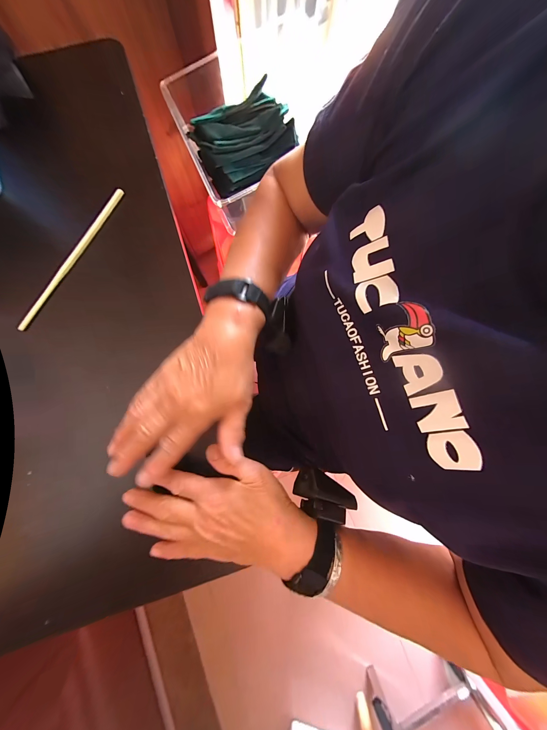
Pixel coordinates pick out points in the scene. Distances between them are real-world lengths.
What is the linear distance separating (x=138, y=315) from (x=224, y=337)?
0.441m

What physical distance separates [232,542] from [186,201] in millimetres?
978

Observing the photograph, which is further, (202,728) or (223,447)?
(202,728)

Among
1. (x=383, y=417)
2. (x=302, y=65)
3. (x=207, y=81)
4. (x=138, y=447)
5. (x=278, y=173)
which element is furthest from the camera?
(x=302, y=65)

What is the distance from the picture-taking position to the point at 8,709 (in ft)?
1.624

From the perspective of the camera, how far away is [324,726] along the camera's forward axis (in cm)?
85.9

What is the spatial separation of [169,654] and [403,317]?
1.532m

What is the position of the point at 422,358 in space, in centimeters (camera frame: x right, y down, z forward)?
(9.3, -0.4, 15.0)

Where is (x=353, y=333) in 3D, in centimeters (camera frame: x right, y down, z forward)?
(6.0, -2.4, 18.2)

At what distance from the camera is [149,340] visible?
1.936ft

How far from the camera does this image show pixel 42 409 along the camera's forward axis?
51.2 centimetres

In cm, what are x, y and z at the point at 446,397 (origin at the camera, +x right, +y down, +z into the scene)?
(10.5, 2.0, 14.6)

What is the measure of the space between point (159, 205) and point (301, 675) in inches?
65.92

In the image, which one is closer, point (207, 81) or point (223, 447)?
point (223, 447)

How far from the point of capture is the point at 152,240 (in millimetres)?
459

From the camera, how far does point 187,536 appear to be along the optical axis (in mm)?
229

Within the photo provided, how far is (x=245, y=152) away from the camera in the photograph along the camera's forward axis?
0.486 m

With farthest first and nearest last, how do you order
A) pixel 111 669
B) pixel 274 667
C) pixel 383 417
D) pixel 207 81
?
pixel 274 667, pixel 111 669, pixel 207 81, pixel 383 417

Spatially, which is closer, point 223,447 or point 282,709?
point 223,447

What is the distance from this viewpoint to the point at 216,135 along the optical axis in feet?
1.570

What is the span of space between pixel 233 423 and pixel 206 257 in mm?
1017

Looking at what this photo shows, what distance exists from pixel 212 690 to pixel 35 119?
1.725 m

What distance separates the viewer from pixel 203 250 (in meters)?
1.032
